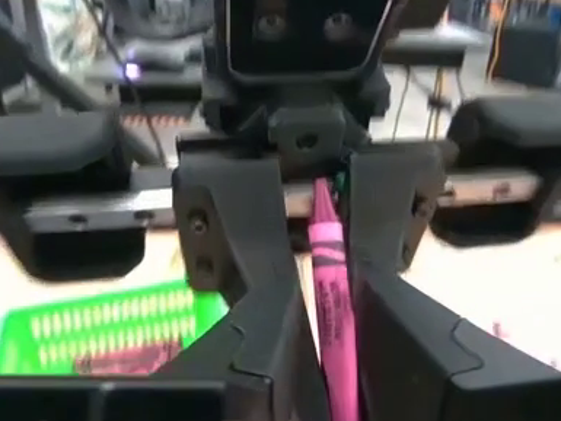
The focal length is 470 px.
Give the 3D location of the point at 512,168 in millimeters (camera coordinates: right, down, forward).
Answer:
(81, -15, 163)

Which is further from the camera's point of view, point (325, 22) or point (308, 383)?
point (325, 22)

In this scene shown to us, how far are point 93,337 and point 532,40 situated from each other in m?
4.609

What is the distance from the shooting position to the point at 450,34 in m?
0.948

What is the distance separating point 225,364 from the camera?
0.061 meters

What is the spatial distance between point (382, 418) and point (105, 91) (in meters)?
1.019

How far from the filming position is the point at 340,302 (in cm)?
10.8

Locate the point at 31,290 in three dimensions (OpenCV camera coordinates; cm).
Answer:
(-23.1, 7.4, 44.2)

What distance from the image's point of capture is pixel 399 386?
3.20 inches

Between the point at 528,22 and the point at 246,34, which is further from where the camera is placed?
the point at 528,22

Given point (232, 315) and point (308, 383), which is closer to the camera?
point (232, 315)

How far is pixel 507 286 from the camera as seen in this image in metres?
0.460

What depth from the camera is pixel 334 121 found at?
0.147m

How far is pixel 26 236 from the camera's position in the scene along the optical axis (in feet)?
0.483

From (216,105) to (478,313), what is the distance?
362 millimetres

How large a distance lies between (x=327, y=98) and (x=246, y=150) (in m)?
0.033

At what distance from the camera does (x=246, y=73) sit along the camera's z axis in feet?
0.484

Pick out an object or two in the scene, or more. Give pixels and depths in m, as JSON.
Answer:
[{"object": "magenta-red crayon", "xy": [324, 273], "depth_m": 0.112}]
